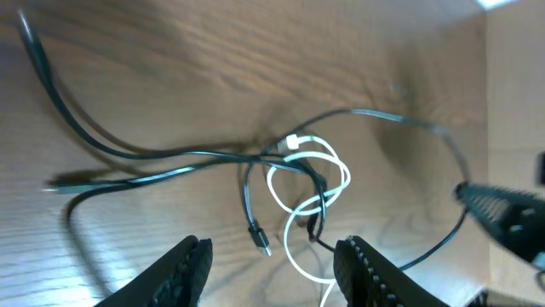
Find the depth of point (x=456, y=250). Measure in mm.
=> 652mm.
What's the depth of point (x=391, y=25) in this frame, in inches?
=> 18.8in.
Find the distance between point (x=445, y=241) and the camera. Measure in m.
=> 0.601m.
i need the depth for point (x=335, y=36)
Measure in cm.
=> 38.5cm.
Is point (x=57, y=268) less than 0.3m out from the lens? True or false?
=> True.
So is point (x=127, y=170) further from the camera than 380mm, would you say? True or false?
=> False.
